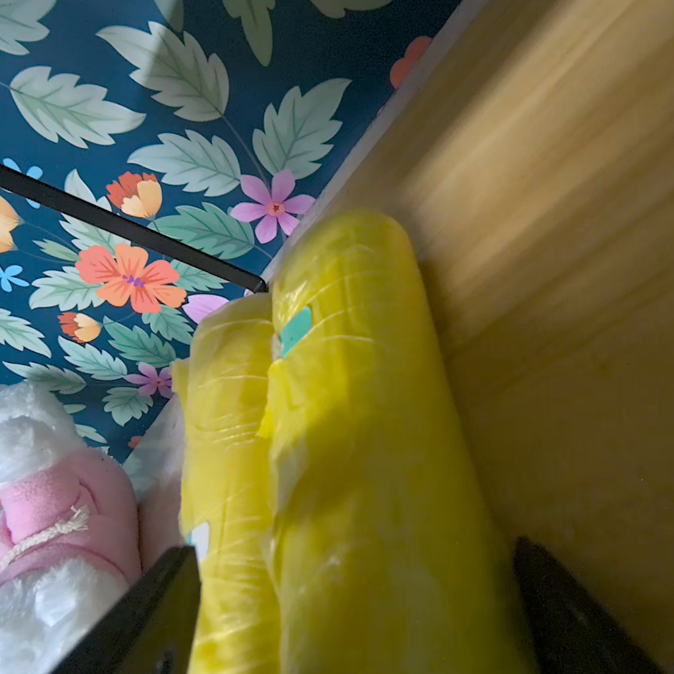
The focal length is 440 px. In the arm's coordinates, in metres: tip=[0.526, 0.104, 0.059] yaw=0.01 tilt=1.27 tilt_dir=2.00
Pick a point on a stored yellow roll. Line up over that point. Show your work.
Stored yellow roll: at (407, 642)
Going straight down, the gripper lands at: (365, 574)
Error right in the image ≈ 0.018 m
Error up in the image ≈ -0.011 m
Image right, in the arm's axes = (cos(yaw), sin(yaw)) = (cos(0.01), sin(0.01)) = (1.000, 0.010)
Image up, in the arm's axes = (-sin(yaw), cos(yaw)) = (-0.010, 1.000)
Move = error right × image right + error up × image up = 0.018 × (1.000, 0.010) + (-0.011) × (-0.010, 1.000) = (0.018, -0.011) m
Goal = tip + move = (0.526, 0.104) + (0.018, -0.011) = (0.544, 0.093) m
Length of the move = √(0.018² + (-0.011)²) = 0.021 m
Already lined up (within 0.02 m)? 0.021 ≥ 0.02, so no
